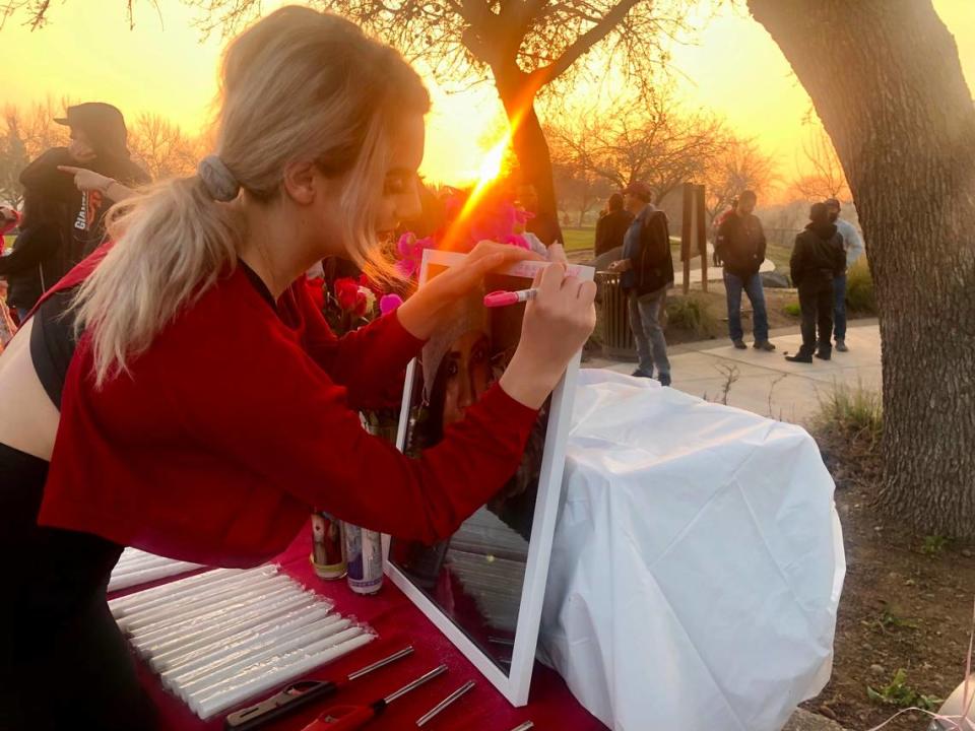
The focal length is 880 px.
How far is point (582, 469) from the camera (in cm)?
132.2
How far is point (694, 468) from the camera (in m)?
1.304
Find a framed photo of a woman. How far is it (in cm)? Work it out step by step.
Position in the image: (514, 519)
Edges: (462, 254), (511, 702)
Size in pixels = sqrt((511 - 462)**2 + (702 - 254)**2) = 451 px
Physical size ~ 75.6 cm
Distance = focal length * physical size / size in pixels = 880 * 75.6 / 451 = 147.5 cm
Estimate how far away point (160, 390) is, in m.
1.125
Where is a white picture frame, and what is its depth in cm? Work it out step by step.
Position in the image: (537, 530)
Edges: (501, 692), (521, 262)
Size in pixels = sqrt((521 - 501)**2 + (692 - 262)**2) = 430 px
Physical size ~ 64.2 cm
Distance = focal length * physical size / size in pixels = 880 * 64.2 / 430 = 131.4 cm
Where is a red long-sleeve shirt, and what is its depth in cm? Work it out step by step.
Position in the image: (262, 436)
Edges: (59, 436), (526, 436)
Size in pixels = 526 - 59 = 467 px
Physical size ~ 63.0 cm
Distance = focal length * physical size / size in pixels = 880 * 63.0 / 467 = 118.7 cm
